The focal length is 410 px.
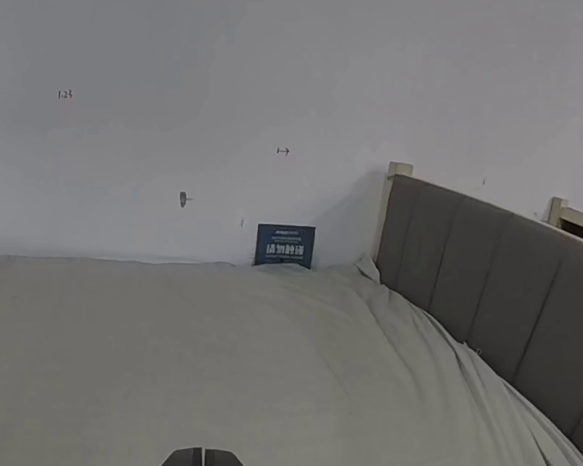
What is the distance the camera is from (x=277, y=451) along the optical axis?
18.57 inches

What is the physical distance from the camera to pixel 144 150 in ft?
3.454

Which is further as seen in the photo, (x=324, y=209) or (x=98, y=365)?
(x=324, y=209)

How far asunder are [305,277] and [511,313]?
1.894 ft

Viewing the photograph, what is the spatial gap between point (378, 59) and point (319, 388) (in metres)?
0.968

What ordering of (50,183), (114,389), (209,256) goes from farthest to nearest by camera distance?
(209,256)
(50,183)
(114,389)

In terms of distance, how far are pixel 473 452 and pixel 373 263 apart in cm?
74.1

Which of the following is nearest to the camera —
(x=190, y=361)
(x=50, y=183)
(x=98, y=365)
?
(x=98, y=365)

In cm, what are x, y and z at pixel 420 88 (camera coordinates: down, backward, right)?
(-45.5, -123.3, 41.7)

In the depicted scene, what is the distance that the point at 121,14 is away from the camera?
3.090ft

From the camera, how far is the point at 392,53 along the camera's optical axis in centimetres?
118.1

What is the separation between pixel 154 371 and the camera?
0.591 meters

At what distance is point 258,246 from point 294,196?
7.17 inches

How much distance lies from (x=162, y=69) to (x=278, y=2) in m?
0.378

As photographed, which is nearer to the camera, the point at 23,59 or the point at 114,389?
the point at 114,389

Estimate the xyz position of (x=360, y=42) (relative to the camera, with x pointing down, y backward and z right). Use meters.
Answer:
(-0.559, -1.145, 0.221)

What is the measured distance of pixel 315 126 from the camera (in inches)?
46.16

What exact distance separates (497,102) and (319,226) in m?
0.793

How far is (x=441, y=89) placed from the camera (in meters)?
1.253

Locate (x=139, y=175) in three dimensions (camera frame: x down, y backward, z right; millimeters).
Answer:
(-166, -1067, -409)

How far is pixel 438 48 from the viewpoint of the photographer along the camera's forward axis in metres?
1.217

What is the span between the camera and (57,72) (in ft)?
3.048

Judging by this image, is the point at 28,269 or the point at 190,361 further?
the point at 28,269
